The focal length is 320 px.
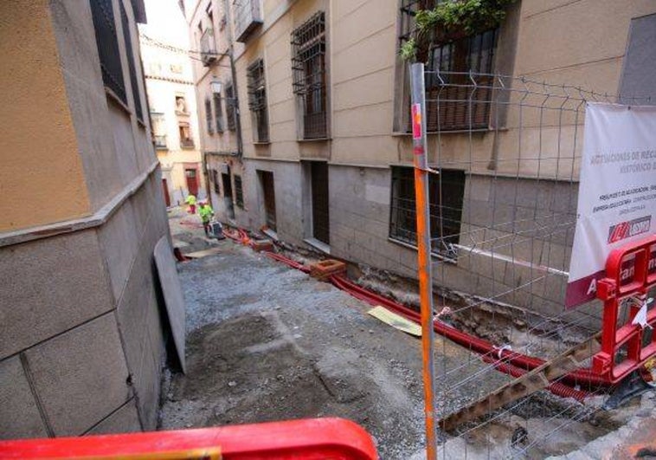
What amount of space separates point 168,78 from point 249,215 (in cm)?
1797

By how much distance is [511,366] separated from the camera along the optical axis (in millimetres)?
3596

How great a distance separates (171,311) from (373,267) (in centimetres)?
374

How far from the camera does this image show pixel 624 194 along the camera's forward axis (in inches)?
80.4

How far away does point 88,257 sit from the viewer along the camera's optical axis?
1749 mm

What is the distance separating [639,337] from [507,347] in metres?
1.20

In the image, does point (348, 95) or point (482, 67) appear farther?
point (348, 95)

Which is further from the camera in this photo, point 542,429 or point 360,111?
point 360,111

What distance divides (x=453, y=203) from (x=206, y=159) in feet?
57.4

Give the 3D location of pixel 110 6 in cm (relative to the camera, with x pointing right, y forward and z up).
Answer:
(-269, 394, 276)

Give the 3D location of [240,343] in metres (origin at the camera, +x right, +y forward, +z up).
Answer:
(-1.18, 4.30, -1.53)

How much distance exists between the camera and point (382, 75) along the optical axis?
5.38 metres

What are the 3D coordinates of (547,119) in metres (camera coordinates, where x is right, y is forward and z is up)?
(2.38, 3.46, 1.19)

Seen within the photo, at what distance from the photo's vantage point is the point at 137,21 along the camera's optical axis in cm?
871

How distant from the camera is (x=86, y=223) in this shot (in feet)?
5.59

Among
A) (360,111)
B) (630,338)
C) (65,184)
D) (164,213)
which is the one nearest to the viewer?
(65,184)

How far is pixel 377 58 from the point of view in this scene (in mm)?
5414

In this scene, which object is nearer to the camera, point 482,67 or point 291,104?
point 482,67

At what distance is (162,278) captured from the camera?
4.03 m

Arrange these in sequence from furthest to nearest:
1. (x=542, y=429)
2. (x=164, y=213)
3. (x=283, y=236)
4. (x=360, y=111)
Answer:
1. (x=283, y=236)
2. (x=164, y=213)
3. (x=360, y=111)
4. (x=542, y=429)

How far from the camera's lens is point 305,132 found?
8.06 metres

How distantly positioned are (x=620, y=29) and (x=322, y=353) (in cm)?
445

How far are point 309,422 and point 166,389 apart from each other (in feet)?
10.8
